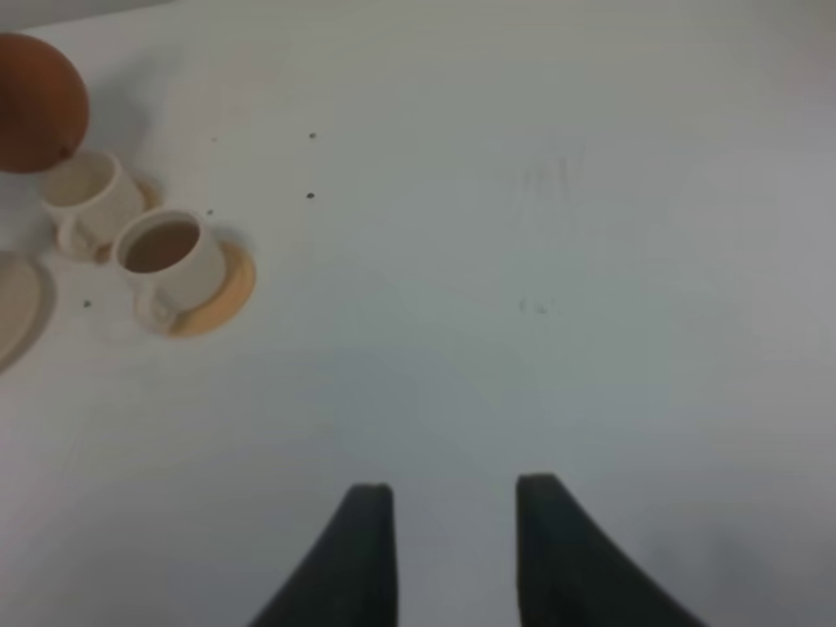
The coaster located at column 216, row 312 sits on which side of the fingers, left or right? Left
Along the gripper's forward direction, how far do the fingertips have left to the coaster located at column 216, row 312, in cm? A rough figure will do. 34cm
